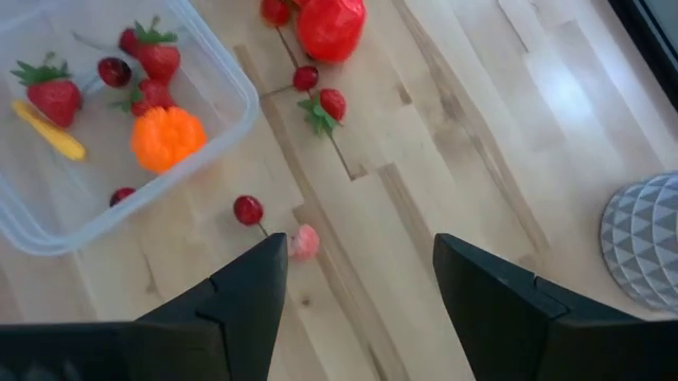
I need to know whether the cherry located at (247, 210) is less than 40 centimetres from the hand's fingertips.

Yep.

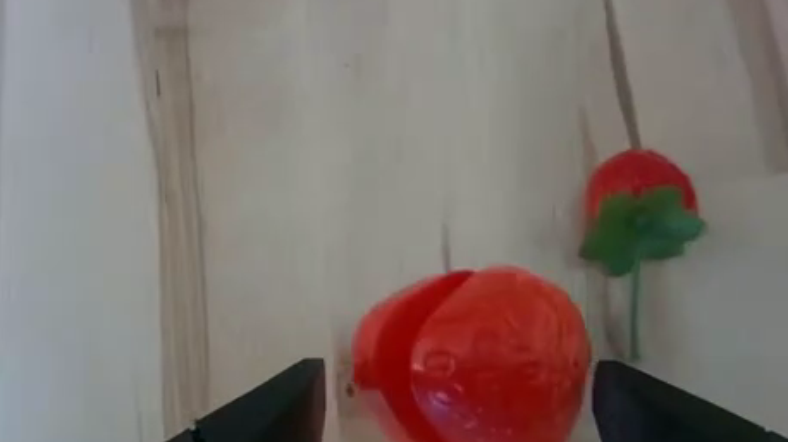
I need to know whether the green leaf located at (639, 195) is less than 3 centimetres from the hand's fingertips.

Nope.

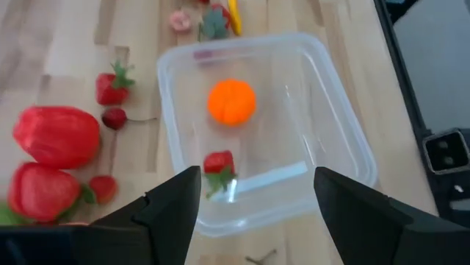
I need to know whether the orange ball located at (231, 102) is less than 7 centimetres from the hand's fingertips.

Nope.

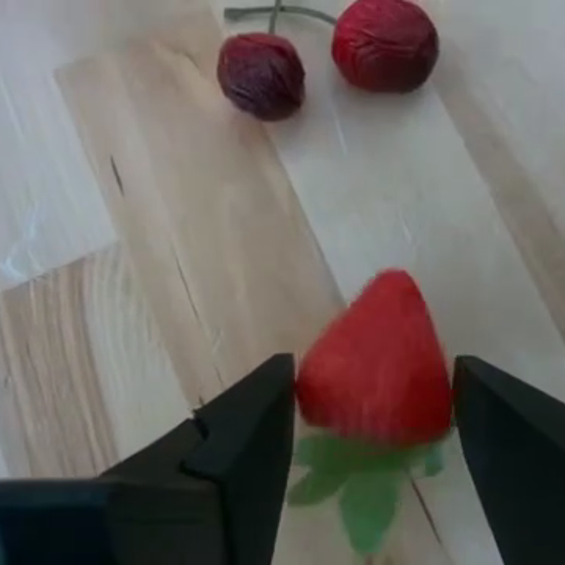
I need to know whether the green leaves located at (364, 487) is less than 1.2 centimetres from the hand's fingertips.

Nope.

